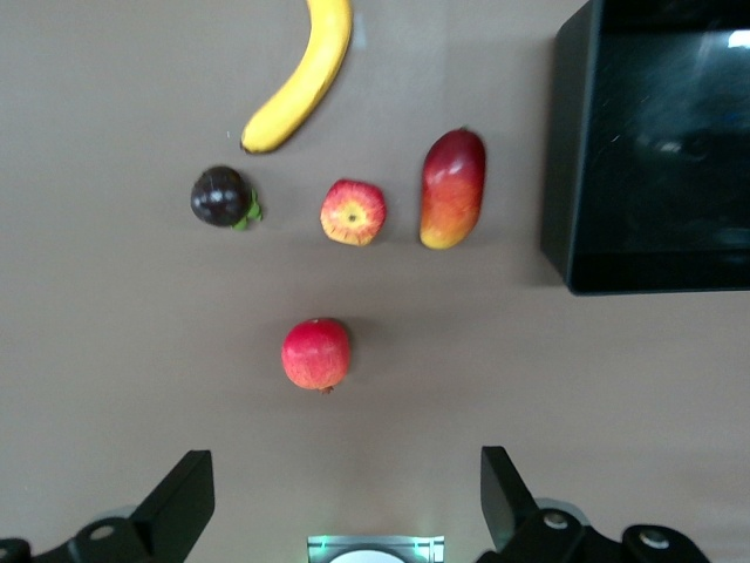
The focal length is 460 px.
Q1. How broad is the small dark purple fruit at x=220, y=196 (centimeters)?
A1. 6 cm

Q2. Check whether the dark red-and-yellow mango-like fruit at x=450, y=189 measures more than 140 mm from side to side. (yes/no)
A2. no

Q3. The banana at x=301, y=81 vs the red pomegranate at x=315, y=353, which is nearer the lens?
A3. the banana

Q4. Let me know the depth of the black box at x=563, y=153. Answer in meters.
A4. 0.42 m

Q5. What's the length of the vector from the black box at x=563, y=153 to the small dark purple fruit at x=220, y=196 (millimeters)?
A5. 330 mm

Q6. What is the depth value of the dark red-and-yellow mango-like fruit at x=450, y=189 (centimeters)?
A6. 44 cm

